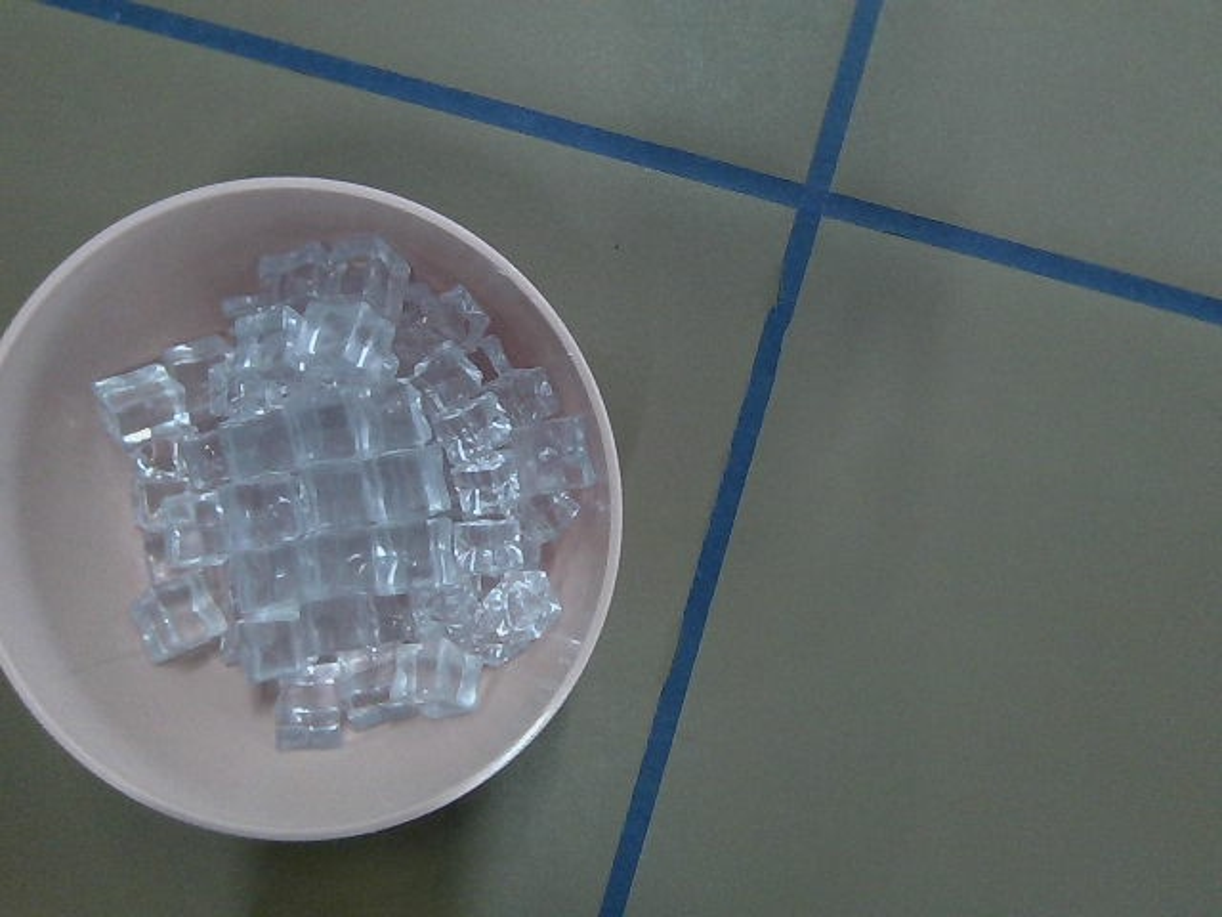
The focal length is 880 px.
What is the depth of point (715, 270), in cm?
35.7
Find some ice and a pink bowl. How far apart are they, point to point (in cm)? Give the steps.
Ice: pixel (142, 402), depth: about 31.0 cm
Pink bowl: pixel (176, 734), depth: about 30.2 cm
Offset across the image: about 11.5 cm
Depth offset = 31.0 - 30.2 = 0.8 cm
Total distance = sqrt(offset across the image^2 + depth offset^2) = sqrt(11.5^2 + 0.8^2) = 11.5 cm
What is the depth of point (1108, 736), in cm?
36.4
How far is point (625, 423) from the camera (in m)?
0.360
